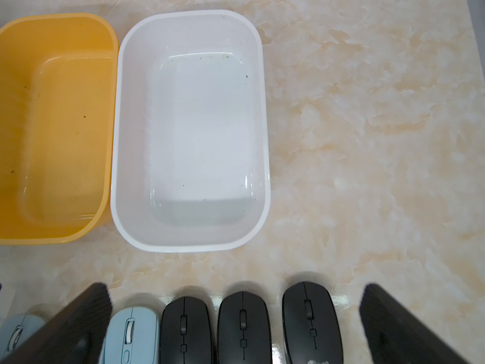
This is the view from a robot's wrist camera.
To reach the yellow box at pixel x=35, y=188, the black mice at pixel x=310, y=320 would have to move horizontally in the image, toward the left.
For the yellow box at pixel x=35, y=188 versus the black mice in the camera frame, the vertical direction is up.
